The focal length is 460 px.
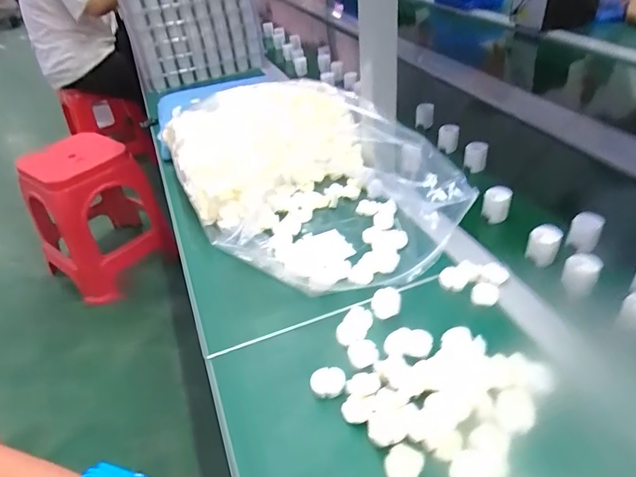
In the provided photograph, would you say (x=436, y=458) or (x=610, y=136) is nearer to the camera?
(x=436, y=458)

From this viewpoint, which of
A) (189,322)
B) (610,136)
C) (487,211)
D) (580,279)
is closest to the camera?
(580,279)

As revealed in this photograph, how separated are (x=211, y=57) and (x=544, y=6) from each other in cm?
91.4

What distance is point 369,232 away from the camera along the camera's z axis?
1.928 feet

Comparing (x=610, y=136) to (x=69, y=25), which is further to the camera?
(x=69, y=25)

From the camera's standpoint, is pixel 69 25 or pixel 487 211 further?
pixel 69 25

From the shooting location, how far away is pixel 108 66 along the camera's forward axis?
2139mm

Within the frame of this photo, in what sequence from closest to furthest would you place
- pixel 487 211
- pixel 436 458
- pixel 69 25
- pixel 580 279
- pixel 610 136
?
pixel 436 458 < pixel 580 279 < pixel 487 211 < pixel 610 136 < pixel 69 25

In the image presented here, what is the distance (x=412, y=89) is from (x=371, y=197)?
27.73 inches

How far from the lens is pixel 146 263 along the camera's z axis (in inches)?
62.14

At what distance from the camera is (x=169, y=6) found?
3.628ft

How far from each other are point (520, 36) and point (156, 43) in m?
1.032

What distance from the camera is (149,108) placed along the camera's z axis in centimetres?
128.2

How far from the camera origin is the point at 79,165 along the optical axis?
1.534m

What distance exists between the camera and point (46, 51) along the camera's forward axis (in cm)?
212.9

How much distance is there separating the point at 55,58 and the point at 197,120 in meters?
1.749

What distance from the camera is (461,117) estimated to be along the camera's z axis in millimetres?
1324

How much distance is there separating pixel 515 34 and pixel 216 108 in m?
1.061

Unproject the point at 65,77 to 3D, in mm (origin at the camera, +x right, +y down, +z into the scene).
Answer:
(-1150, -733, 2108)

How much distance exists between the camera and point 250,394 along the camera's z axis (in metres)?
0.423

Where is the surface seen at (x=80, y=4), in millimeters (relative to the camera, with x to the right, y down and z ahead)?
(-1038, -1024, 2024)

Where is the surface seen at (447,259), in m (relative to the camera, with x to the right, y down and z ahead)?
(0.145, 0.024, 0.519)

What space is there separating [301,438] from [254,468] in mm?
43
